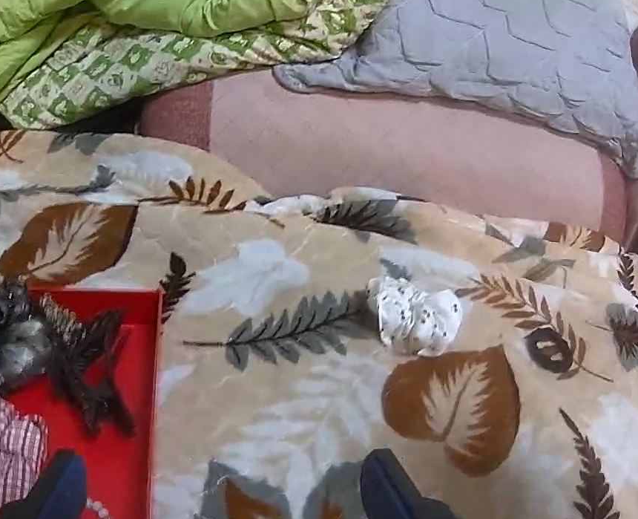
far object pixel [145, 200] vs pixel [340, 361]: pixel [145, 200]
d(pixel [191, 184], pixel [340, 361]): 27.7 centimetres
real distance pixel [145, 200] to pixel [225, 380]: 26.9 centimetres
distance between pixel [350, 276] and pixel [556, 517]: 29.2 centimetres
